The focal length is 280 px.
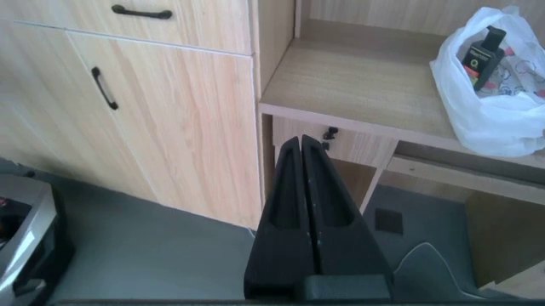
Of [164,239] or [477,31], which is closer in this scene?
[477,31]

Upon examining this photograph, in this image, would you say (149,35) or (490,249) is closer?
(149,35)

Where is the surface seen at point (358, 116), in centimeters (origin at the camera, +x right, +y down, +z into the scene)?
(16.0, -8.2, 52.1)

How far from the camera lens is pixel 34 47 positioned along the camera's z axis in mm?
585

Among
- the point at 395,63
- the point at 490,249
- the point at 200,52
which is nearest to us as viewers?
the point at 200,52

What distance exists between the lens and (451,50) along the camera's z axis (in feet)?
1.632

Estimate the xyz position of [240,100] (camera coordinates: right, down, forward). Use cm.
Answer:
(-6.3, -11.8, 54.8)

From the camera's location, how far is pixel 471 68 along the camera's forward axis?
1.787ft

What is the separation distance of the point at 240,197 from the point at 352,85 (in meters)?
0.431

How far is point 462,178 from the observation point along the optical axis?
0.561 meters

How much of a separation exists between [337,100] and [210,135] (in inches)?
11.47

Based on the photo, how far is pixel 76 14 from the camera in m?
0.502

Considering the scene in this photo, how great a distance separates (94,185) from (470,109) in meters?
1.192

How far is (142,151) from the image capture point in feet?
2.492

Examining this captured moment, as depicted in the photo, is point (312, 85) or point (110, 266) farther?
point (110, 266)

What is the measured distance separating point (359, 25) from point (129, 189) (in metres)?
0.872

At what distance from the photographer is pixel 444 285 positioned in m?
0.877

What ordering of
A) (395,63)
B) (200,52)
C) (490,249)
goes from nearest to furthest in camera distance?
(200,52) < (395,63) < (490,249)

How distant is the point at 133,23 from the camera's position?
0.484 meters

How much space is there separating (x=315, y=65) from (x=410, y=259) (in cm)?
71.4

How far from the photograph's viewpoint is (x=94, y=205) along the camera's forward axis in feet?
3.359

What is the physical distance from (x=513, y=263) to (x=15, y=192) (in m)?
1.407

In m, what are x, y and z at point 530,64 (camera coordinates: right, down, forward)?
(0.490, -0.186, 0.533)
